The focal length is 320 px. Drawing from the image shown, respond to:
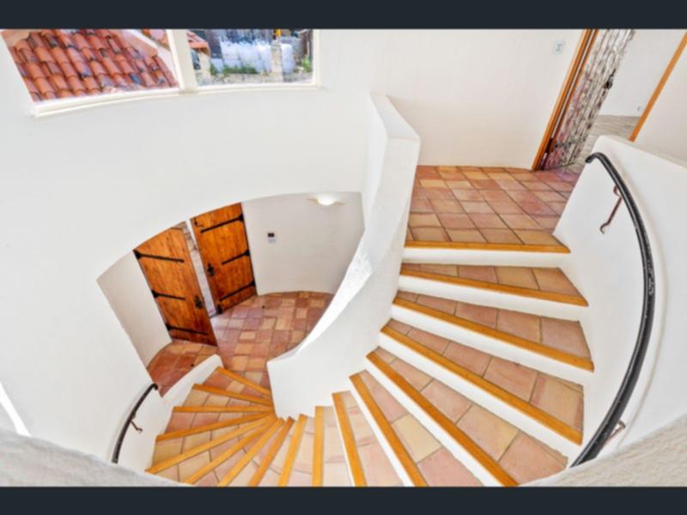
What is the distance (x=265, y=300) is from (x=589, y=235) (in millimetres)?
4977

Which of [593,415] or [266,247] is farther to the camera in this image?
[266,247]

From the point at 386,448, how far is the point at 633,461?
1677 mm

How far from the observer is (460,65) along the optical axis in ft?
11.3

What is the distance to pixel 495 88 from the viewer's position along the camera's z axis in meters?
3.59

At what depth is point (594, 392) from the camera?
1.81m

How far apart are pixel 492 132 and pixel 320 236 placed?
118 inches

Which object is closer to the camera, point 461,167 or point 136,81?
point 136,81

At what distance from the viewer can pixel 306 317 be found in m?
5.64

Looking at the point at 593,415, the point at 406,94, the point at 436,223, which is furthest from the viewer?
the point at 406,94

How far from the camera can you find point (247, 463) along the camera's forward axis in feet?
9.60

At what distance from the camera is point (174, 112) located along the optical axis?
2875mm

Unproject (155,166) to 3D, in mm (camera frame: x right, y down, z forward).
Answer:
(-1695, -818, 2930)

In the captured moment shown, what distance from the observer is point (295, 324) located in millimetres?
5496

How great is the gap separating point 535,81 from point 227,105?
329 cm

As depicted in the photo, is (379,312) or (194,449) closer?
(379,312)

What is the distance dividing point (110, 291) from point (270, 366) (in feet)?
8.11

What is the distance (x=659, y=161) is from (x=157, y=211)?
3.68m

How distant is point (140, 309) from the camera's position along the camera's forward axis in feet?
14.9

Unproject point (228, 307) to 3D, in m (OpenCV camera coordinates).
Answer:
(-2.03, 0.89, 5.75)

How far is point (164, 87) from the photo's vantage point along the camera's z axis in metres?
2.82

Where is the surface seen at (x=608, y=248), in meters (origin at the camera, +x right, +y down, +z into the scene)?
(1.66, -0.06, 2.03)

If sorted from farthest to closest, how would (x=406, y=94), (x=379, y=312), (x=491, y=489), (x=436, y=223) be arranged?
(x=406, y=94), (x=436, y=223), (x=379, y=312), (x=491, y=489)
